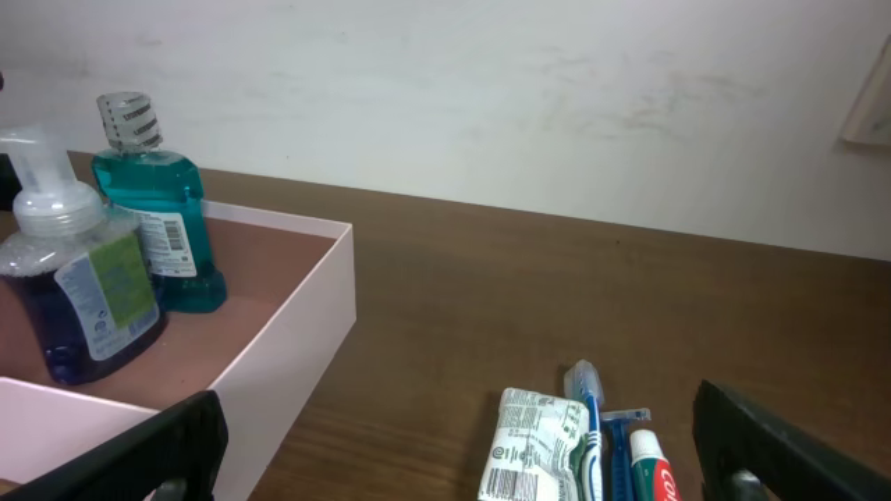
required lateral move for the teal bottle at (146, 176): left
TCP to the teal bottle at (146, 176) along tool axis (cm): 23.2
